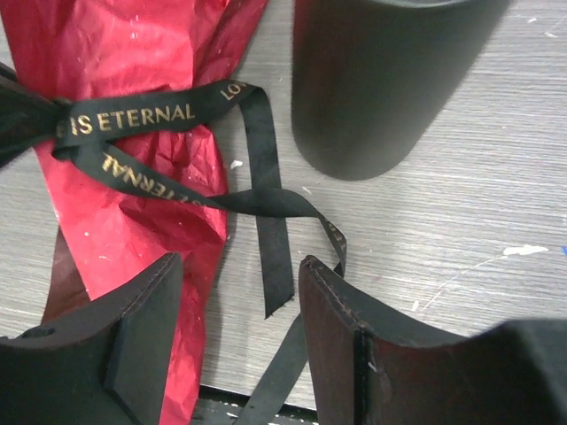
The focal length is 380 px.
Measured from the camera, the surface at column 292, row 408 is 311 millimetres away.
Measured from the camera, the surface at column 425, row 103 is 172 millimetres away.
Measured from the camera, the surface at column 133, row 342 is 82 millimetres away.
